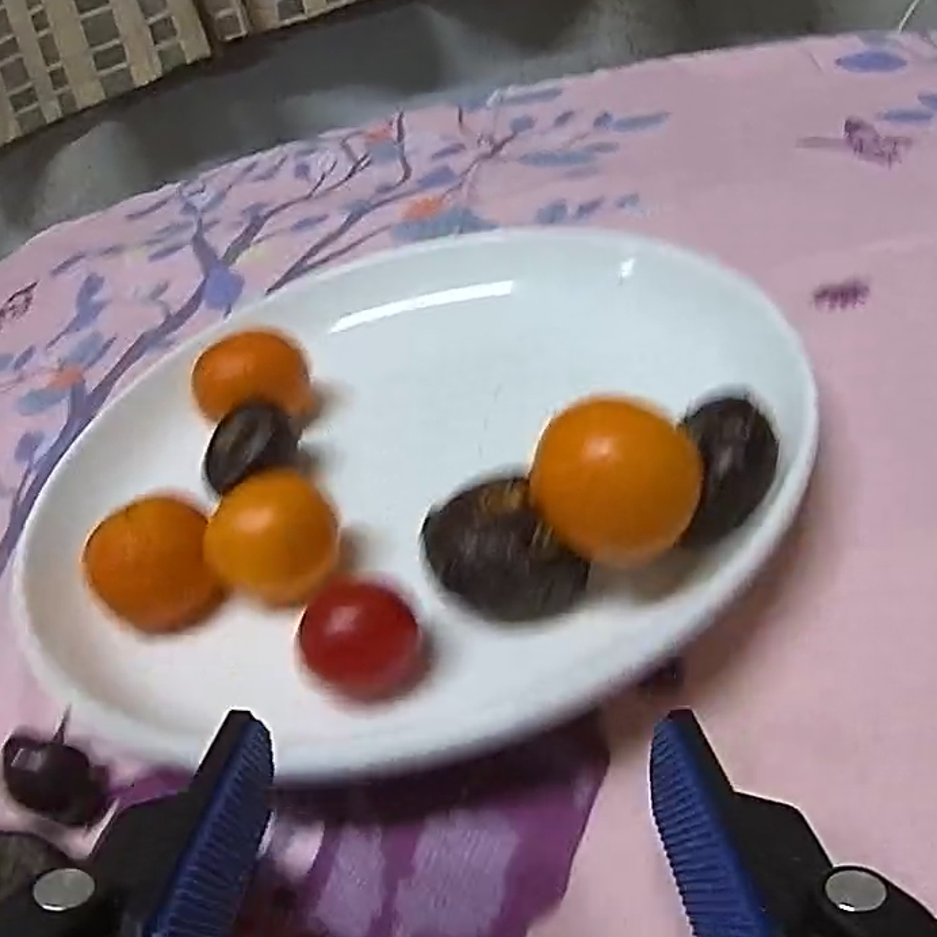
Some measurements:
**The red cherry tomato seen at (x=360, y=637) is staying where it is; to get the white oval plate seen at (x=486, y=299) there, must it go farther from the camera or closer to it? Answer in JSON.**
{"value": "closer"}

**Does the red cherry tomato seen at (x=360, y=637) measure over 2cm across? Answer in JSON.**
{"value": true}

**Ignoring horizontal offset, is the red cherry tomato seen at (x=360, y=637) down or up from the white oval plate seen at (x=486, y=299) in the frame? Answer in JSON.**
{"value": "down"}

